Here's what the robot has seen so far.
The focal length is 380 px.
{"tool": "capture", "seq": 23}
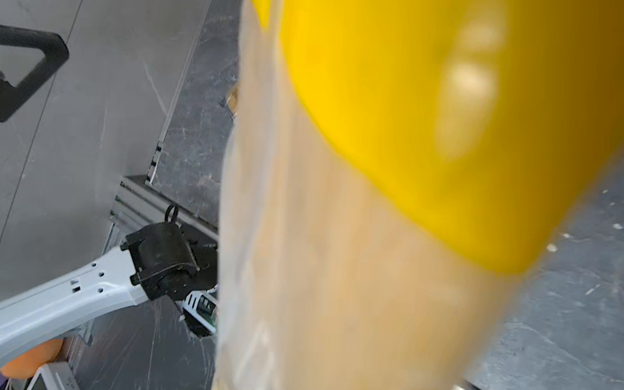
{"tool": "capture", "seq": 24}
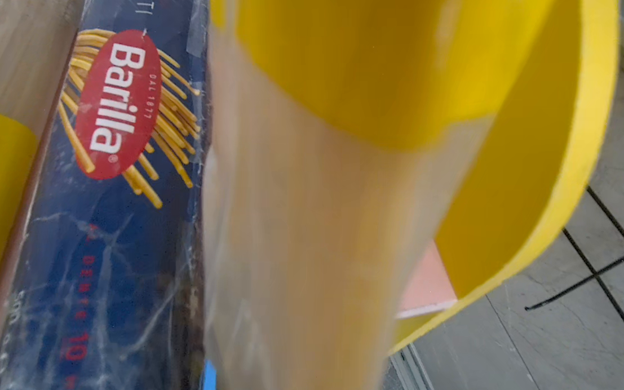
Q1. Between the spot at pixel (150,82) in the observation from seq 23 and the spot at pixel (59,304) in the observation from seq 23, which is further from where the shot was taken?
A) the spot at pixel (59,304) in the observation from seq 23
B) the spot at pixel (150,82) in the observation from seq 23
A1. B

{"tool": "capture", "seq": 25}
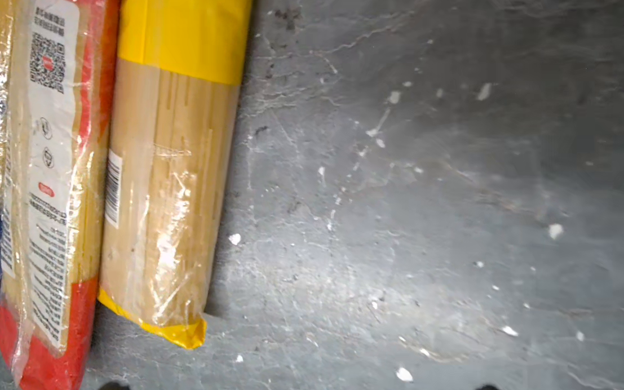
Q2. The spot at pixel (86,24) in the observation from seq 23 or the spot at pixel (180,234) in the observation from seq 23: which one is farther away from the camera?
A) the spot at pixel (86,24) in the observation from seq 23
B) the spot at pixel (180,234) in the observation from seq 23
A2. A

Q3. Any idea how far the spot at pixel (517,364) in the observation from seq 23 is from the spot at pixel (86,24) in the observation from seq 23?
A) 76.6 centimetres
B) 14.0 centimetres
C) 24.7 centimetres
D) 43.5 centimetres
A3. A

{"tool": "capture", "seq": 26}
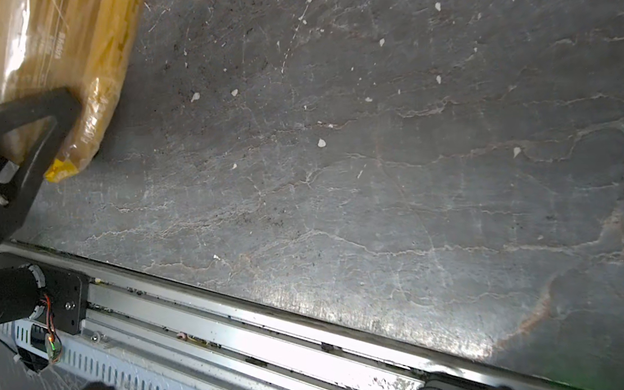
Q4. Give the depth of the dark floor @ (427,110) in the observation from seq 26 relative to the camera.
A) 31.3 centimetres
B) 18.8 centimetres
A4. A

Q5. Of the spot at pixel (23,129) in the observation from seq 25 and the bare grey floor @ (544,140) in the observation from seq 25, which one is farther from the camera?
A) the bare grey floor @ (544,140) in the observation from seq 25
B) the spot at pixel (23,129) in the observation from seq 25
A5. B

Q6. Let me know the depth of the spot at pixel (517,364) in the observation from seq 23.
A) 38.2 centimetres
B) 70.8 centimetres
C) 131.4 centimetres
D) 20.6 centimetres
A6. A

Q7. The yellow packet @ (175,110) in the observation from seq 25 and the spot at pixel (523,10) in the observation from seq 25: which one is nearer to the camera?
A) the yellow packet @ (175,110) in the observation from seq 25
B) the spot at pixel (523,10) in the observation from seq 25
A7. B

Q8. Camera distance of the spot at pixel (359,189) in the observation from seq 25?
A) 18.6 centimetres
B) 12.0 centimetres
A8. A

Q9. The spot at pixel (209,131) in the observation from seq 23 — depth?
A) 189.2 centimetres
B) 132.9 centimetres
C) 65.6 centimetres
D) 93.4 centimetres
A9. C

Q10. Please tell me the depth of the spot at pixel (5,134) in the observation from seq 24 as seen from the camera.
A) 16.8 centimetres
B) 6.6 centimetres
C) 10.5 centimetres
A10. A

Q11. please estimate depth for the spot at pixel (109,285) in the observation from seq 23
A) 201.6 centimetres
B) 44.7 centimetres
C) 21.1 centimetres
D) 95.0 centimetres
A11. B

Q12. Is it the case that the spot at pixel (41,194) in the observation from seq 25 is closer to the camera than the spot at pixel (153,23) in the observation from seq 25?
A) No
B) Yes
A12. A

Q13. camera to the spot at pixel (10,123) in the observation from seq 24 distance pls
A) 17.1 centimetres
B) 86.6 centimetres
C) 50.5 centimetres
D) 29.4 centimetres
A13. A

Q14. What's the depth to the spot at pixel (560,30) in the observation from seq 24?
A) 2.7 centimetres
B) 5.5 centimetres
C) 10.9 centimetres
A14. C

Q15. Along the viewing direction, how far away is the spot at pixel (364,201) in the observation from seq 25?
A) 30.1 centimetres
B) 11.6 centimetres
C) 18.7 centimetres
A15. C

